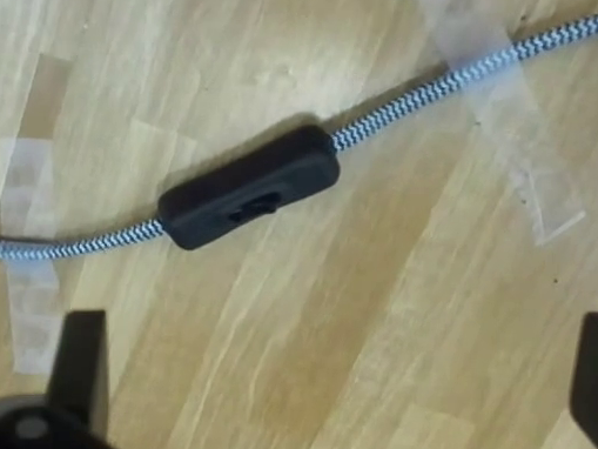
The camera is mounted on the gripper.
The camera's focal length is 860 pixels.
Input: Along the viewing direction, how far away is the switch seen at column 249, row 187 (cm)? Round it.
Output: About 26 cm.
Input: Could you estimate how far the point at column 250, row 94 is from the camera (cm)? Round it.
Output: 27 cm.
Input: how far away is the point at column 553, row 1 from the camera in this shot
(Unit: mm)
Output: That's 270 mm.
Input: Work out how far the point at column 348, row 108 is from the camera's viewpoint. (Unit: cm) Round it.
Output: About 28 cm.
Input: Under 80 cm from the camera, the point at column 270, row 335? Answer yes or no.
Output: Yes
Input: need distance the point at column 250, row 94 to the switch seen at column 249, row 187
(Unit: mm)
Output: They're about 31 mm apart.
